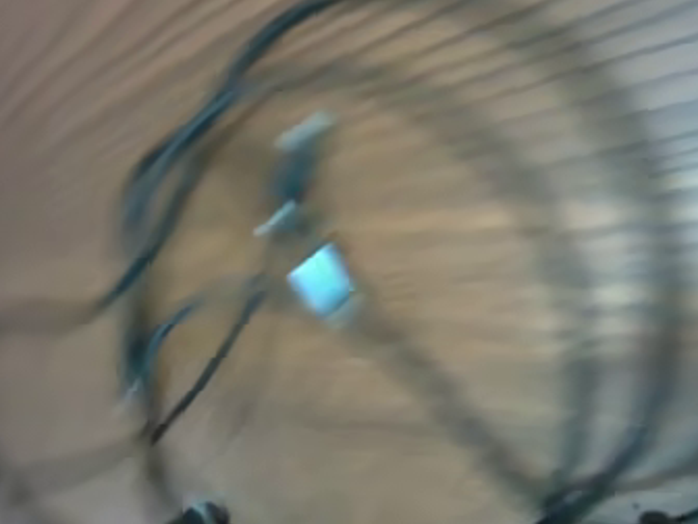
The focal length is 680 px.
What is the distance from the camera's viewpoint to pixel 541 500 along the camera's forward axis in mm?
211

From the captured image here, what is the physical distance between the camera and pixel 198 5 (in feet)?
0.96

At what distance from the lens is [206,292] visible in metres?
0.30

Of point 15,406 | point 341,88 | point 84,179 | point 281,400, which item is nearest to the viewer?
point 341,88

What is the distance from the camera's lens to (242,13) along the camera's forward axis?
0.909 ft

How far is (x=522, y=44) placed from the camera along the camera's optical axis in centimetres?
20.6

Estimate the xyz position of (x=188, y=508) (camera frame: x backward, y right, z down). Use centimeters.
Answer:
(-32.0, -7.3, 11.5)

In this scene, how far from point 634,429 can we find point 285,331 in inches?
5.51

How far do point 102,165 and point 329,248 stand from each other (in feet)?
0.46

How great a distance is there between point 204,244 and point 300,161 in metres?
0.06

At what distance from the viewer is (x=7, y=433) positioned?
0.41 meters

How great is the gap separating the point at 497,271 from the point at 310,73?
0.342ft

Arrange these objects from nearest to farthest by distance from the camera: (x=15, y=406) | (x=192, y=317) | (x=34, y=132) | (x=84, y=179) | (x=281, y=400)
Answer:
(x=281, y=400), (x=192, y=317), (x=84, y=179), (x=34, y=132), (x=15, y=406)

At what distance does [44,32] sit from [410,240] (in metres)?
0.23

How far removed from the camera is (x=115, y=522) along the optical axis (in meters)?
0.35

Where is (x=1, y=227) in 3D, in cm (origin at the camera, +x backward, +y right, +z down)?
(-39.7, -18.7, -1.8)

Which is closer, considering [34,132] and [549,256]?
[549,256]

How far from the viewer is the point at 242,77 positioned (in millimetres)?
279

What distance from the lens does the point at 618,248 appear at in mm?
191

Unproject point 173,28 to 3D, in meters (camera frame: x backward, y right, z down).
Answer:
(-0.302, -0.072, -0.098)

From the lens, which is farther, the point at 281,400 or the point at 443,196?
the point at 281,400

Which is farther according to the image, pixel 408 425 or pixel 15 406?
pixel 15 406

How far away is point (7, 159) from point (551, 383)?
317 mm
